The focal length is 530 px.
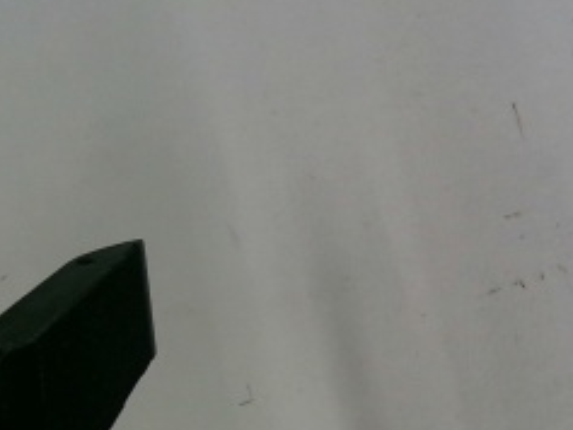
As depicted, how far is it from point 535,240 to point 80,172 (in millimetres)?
186

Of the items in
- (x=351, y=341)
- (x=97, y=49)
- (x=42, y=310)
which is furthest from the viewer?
(x=97, y=49)

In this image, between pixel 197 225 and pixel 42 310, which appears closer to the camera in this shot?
pixel 42 310

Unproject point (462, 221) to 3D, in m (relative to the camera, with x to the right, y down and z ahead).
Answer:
(0.071, 0.002, 0.206)

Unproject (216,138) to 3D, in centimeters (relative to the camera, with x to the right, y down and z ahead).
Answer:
(-2.8, -3.1, 21.9)

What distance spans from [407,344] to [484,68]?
11.7 centimetres

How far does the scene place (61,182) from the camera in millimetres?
222

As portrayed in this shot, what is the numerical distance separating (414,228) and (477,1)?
9.9 cm

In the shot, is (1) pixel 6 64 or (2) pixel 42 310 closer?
(2) pixel 42 310

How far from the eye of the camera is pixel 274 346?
0.681ft

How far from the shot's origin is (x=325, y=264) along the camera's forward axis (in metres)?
0.21

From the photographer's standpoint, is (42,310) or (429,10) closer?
(42,310)

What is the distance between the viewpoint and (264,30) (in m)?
0.22

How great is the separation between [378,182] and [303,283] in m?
0.05

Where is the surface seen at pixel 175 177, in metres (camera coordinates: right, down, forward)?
(-0.044, -0.015, 0.218)

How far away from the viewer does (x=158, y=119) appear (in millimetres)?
221

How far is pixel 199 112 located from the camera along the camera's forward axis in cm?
22.0

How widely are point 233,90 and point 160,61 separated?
3.3 cm

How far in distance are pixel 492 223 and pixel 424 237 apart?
2.8 cm

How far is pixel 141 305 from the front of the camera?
0.10 m

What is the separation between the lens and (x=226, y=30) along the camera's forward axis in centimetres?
22.3

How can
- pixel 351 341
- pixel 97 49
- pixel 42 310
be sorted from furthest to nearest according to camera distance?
pixel 97 49
pixel 351 341
pixel 42 310

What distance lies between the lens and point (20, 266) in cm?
22.0
